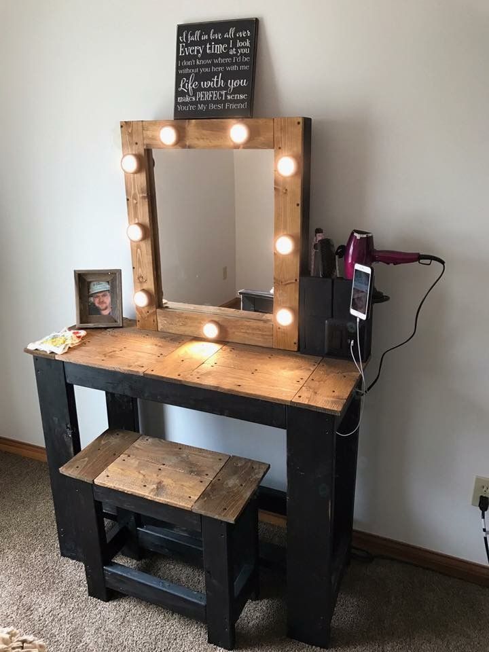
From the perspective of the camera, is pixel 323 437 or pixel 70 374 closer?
pixel 323 437

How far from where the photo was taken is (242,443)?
2.05 meters

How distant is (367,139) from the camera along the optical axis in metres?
1.56

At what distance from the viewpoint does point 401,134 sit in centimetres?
151

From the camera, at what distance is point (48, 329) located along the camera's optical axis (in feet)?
7.45

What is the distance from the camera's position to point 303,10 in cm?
152

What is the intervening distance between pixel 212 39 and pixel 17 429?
187 cm

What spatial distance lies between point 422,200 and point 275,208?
411mm

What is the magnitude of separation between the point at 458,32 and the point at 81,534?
1741 mm

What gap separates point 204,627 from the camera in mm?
1649

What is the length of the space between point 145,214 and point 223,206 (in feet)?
0.88

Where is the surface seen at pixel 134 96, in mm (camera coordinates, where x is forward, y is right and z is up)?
(1803, -357, 749)

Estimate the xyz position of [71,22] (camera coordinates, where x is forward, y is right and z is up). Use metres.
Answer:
(1.82, -0.57, 1.00)

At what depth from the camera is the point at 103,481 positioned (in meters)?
1.57

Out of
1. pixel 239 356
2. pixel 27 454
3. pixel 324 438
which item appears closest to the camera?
pixel 324 438

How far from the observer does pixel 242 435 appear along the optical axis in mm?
2037

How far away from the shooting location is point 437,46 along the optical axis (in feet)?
4.65

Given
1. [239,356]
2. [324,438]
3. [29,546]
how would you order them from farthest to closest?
[29,546]
[239,356]
[324,438]

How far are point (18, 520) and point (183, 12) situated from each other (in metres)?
1.88

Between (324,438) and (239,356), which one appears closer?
(324,438)

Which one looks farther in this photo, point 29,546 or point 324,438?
point 29,546

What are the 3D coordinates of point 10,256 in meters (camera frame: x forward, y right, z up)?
(2.24, -0.95, 0.28)

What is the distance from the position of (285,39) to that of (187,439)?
1.41m
